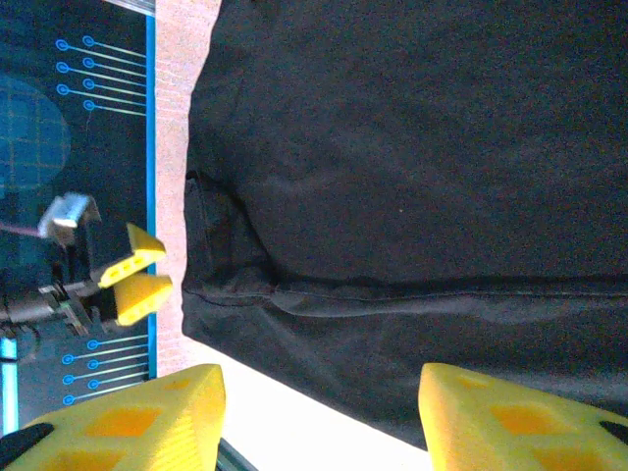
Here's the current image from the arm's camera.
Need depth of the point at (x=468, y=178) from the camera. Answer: Around 0.233 meters.
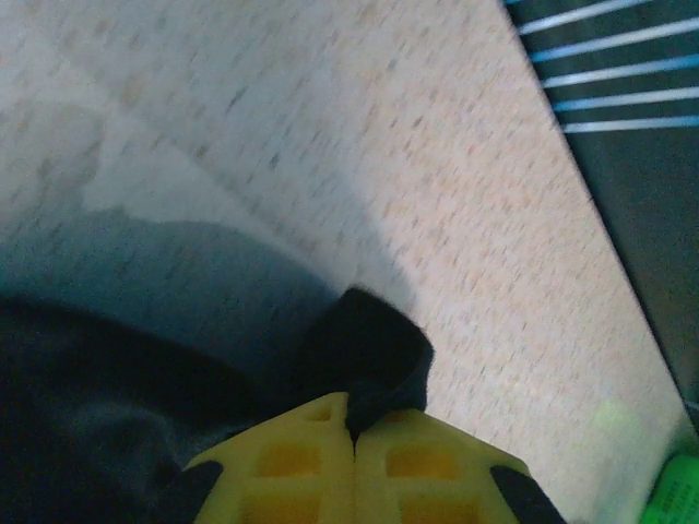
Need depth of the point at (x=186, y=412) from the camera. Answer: Around 0.155 meters.
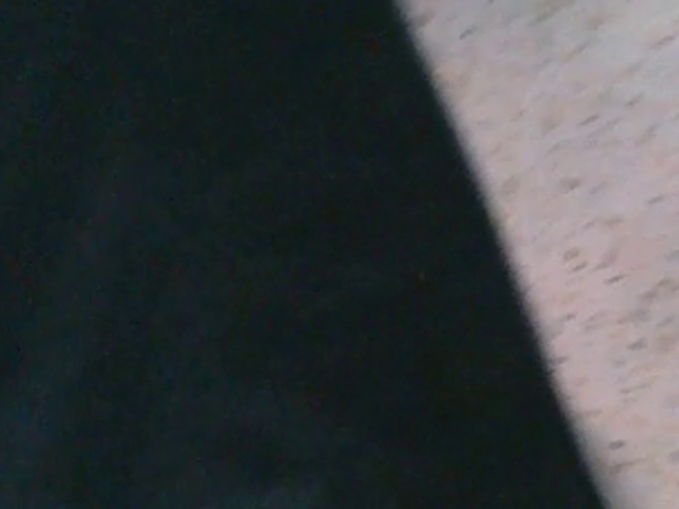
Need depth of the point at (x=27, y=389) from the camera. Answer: Around 0.288 meters.
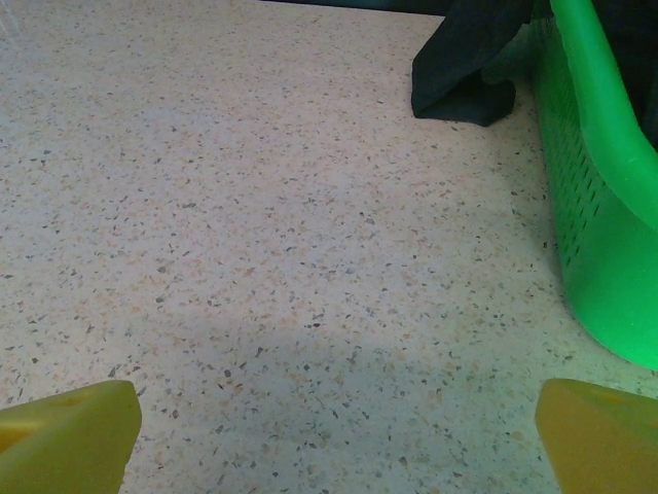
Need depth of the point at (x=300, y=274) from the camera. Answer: Around 0.198 meters.
